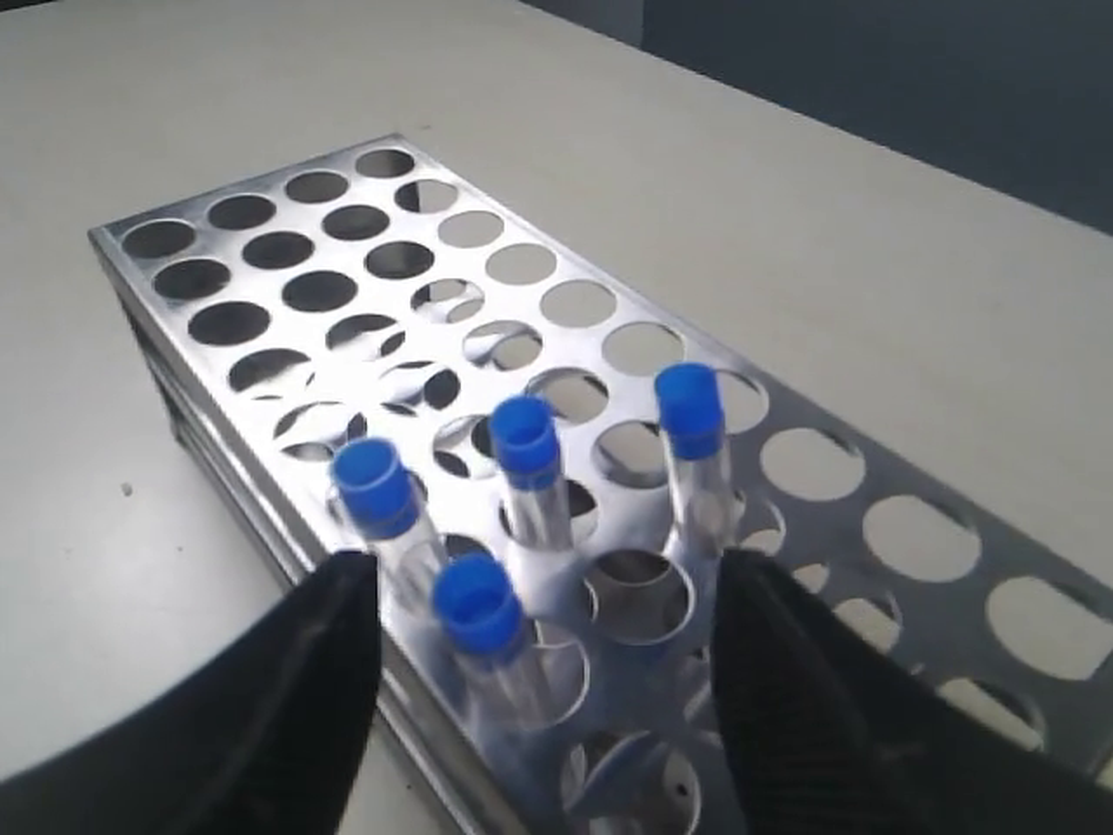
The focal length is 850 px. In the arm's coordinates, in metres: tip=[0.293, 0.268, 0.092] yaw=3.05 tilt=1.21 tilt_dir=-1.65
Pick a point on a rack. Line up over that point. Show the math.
Rack: at (108, 242)
Going straight down, the gripper lands at: (551, 727)
Gap right in the picture: about -0.132 m
Gap up in the picture: about 0.152 m
Picture right, in the arm's axes = (cos(yaw), sin(yaw)) = (cos(3.05), sin(3.05)) = (-0.996, 0.091)
Picture up, in the arm's axes = (-sin(yaw), cos(yaw)) = (-0.091, -0.996)
Move = gap right * picture right + gap up * picture up = -0.132 * (-0.996, 0.091) + 0.152 * (-0.091, -0.996) = (0.118, -0.163) m
Target = tip + move = (0.293, 0.268) + (0.118, -0.163) = (0.411, 0.105) m
Distance to move = sqrt(0.118^2 + (-0.163)^2) = 0.201 m
Lined up already (within 0.02 m)? 0.201 >= 0.02, so no
